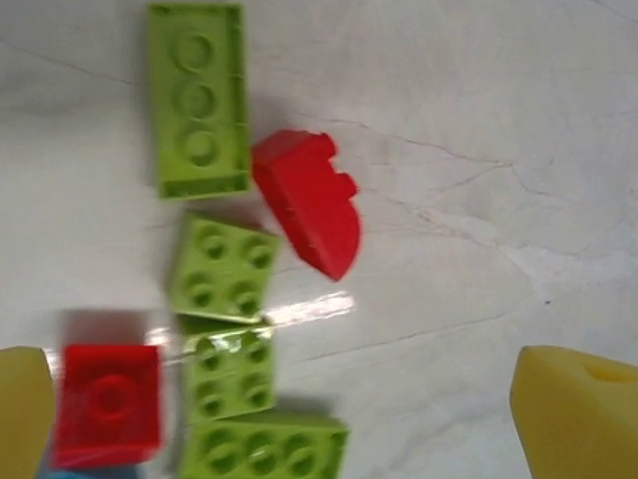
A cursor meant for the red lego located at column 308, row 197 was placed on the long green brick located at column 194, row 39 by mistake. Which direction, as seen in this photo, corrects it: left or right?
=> Right.
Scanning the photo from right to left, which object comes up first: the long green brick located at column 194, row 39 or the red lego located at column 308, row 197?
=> The red lego.
